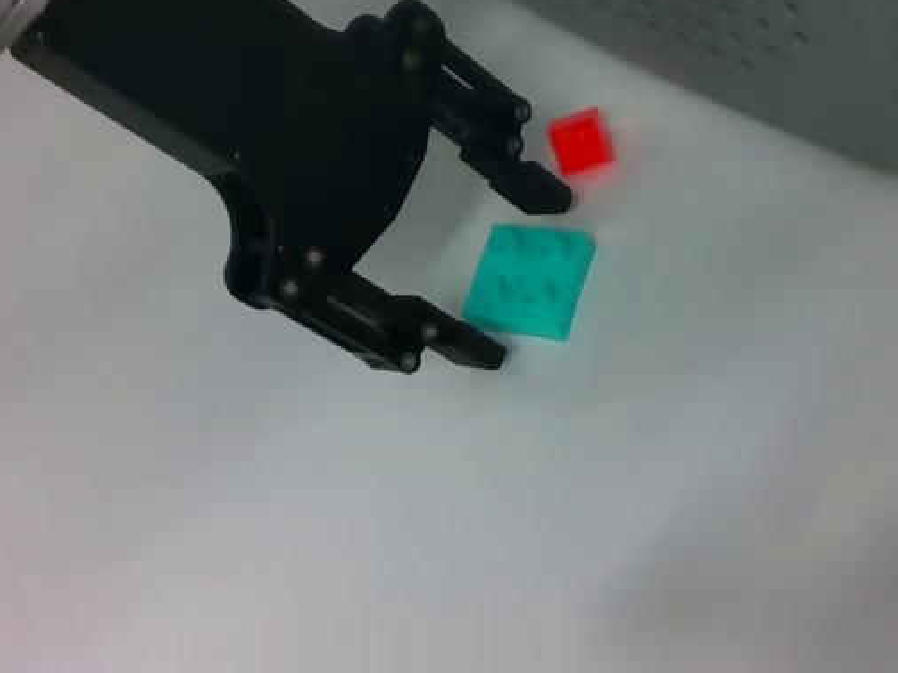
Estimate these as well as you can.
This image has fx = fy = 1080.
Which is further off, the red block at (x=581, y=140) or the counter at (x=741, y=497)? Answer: I think the red block.
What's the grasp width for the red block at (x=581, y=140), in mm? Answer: I'd estimate 17 mm.
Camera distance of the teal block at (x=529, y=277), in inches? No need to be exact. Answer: That's 12 in.
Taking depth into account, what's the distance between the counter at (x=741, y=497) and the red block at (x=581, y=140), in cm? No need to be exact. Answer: Around 12 cm.
